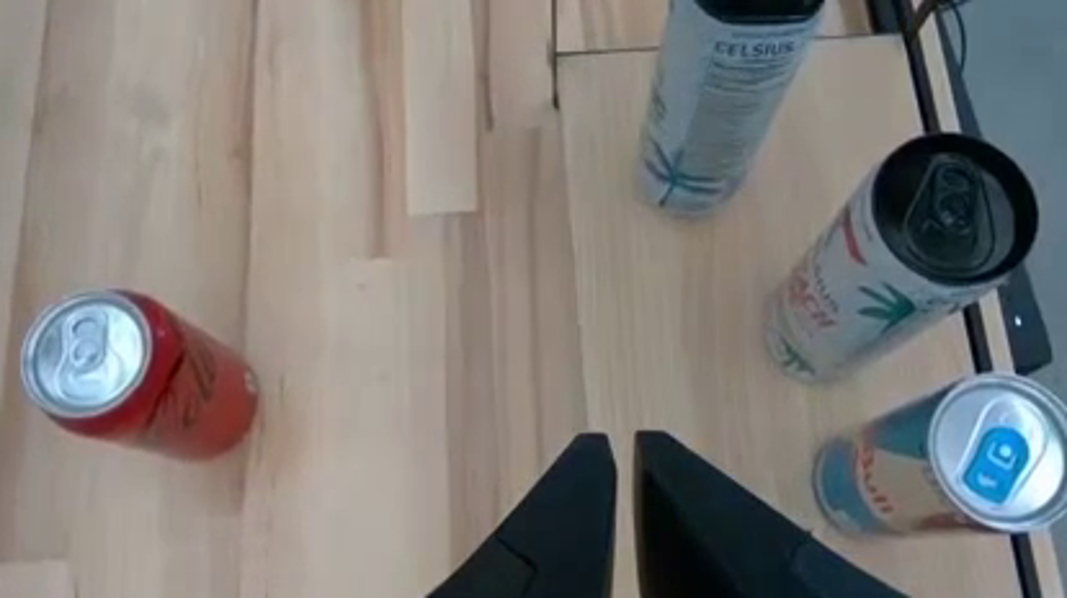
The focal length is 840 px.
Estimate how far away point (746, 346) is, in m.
0.426
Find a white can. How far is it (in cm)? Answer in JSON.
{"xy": [743, 27], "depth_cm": 29.2}
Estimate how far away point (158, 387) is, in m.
0.354
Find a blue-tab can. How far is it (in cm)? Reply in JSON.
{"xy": [965, 460], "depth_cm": 27.8}
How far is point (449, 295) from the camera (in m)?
0.481
